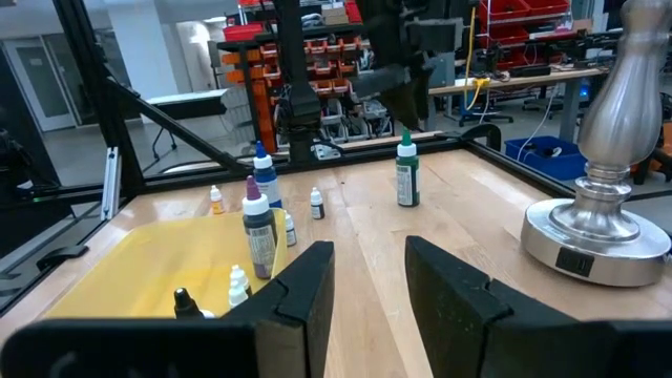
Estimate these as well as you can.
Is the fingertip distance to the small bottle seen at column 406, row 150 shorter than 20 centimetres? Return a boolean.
false
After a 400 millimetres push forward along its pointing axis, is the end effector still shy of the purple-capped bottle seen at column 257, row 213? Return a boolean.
false
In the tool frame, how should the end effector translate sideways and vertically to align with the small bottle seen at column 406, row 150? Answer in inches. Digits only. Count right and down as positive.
[3.6, 2.5]
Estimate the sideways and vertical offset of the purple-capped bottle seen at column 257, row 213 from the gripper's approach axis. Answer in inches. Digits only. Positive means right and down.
[-3.7, 3.5]
